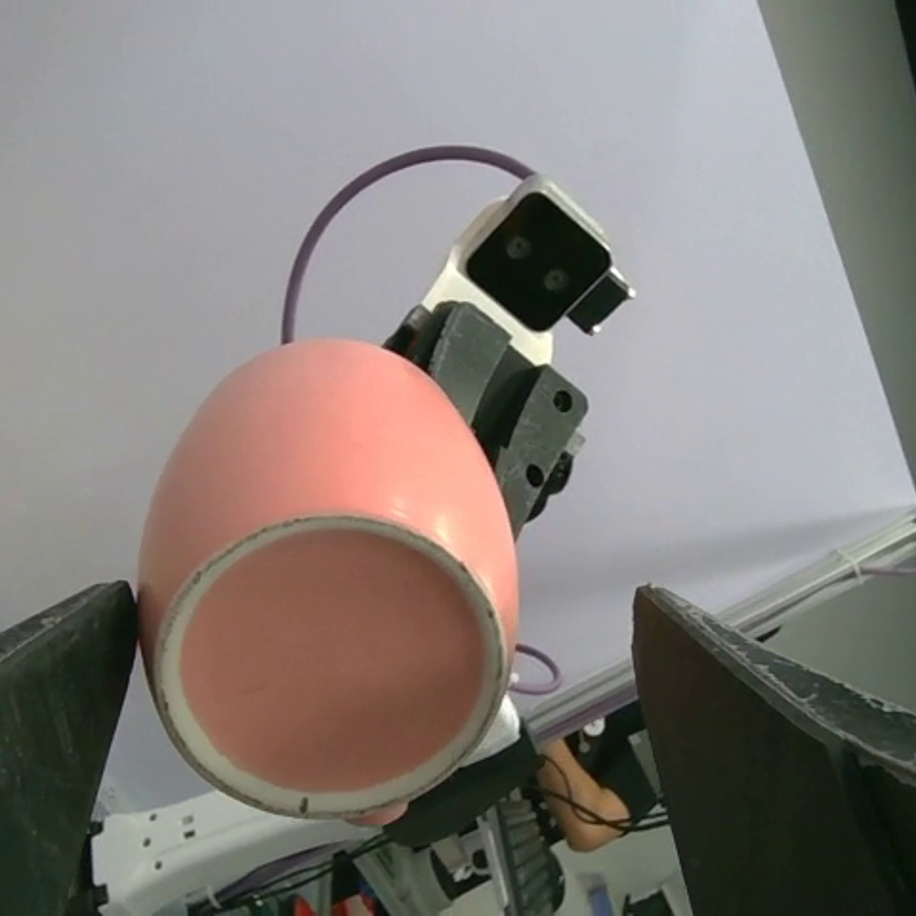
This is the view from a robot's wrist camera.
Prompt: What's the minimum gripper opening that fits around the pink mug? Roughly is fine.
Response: 66 millimeters

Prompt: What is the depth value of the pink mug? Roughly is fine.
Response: 128 millimeters

